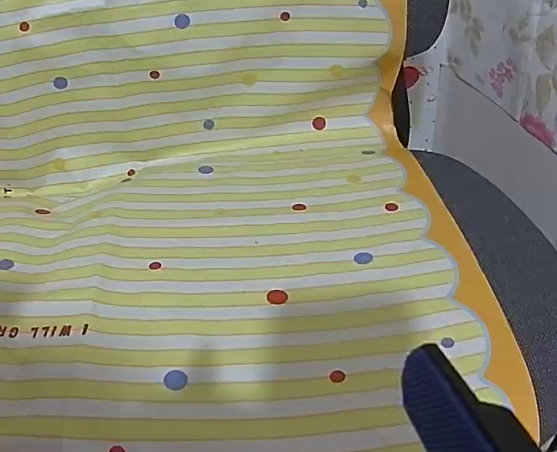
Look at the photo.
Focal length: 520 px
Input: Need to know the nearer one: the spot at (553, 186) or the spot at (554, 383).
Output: The spot at (554, 383) is the nearer one.
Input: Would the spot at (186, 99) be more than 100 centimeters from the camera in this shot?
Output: No.
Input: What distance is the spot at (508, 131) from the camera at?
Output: I'd estimate 70.3 centimeters.
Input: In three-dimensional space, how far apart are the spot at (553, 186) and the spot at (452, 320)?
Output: About 41.0 centimeters.
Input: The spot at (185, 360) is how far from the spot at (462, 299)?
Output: Just about 19.9 centimeters.
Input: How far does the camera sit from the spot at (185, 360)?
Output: I'd estimate 31.9 centimeters.
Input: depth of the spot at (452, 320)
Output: About 34.0 centimeters.
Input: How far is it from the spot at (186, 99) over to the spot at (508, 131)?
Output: Roughly 48.0 centimeters.
